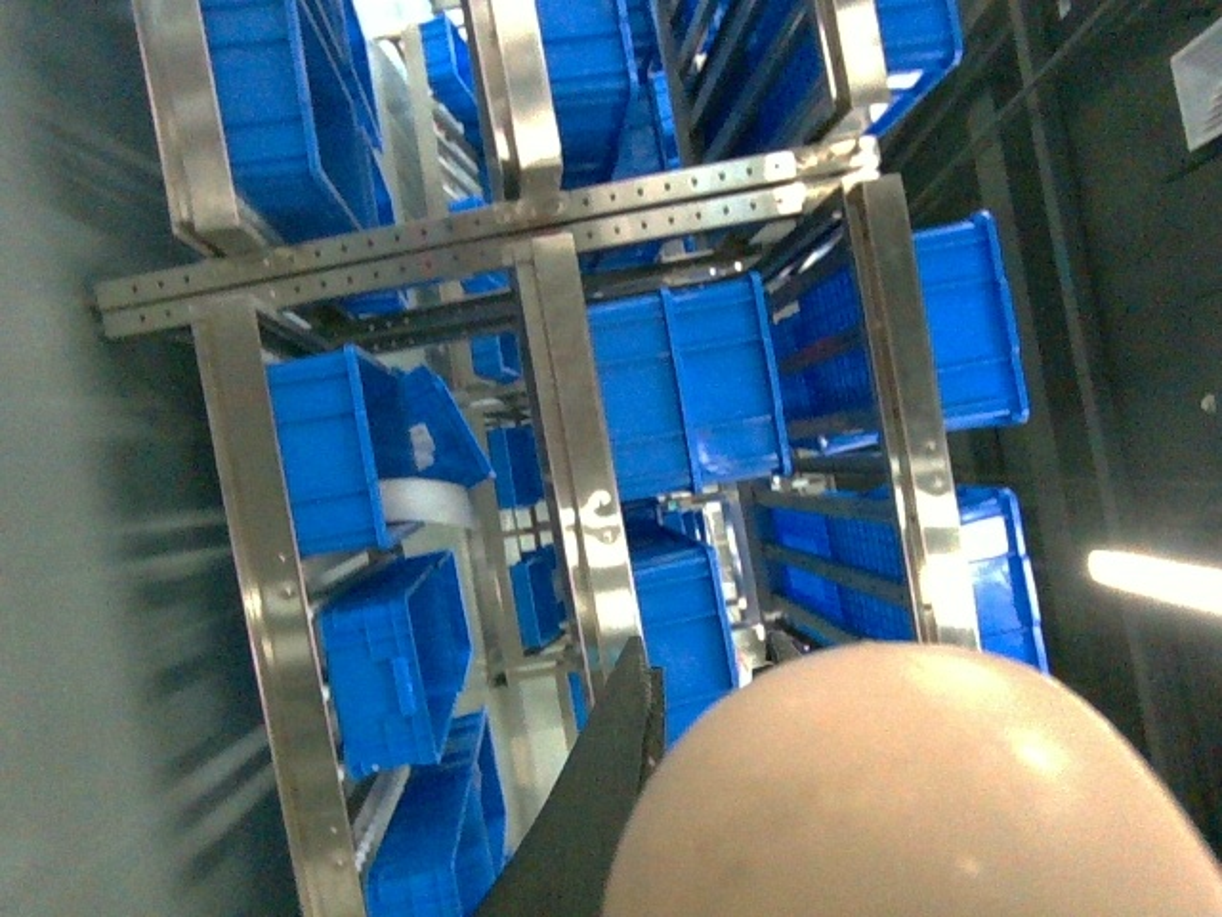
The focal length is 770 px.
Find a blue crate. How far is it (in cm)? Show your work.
Pixel: (684, 363)
Endpoints: (673, 291), (706, 483)
Span in the image = sqrt((706 - 673)^2 + (483 - 291)^2) = 195 px
Physical span: about 33.8 cm
Distance from the camera = focal length * physical span / span in the image = 770 * 33.8 / 195 = 133.5 cm
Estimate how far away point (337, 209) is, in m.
1.408
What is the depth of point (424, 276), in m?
1.414
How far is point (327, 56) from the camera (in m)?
1.513
